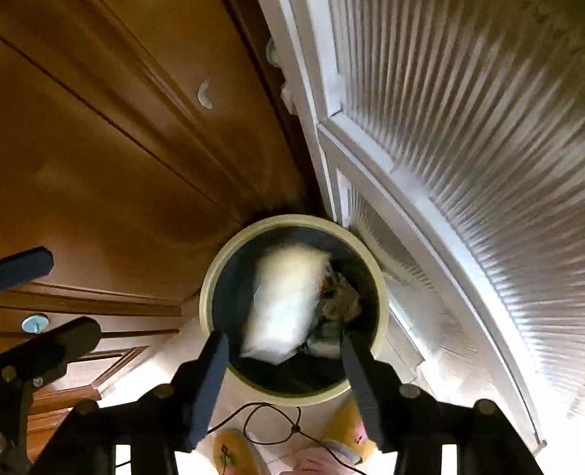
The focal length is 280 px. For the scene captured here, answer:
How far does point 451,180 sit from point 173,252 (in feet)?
0.987

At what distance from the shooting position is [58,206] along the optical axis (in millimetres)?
151

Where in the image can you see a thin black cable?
(284, 429)

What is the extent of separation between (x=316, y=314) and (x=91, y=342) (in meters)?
0.337

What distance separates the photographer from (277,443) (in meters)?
0.490

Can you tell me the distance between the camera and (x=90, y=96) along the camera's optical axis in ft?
0.374

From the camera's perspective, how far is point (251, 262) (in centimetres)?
41.1

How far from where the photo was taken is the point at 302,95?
14.1cm

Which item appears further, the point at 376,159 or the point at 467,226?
the point at 376,159

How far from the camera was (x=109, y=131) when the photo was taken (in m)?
0.143

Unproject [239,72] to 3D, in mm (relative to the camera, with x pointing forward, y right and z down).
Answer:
(169, -36, -117)

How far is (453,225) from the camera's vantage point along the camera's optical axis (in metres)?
0.113

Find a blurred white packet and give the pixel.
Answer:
(284,302)

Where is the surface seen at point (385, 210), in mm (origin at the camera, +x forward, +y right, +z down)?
(156, 54, -16)

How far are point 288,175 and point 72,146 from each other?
23.3cm

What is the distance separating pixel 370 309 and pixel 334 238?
4.03 inches

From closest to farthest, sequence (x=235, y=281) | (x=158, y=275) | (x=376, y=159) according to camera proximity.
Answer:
1. (x=376, y=159)
2. (x=158, y=275)
3. (x=235, y=281)

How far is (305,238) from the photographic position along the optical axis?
391mm

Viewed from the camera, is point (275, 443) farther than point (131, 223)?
Yes
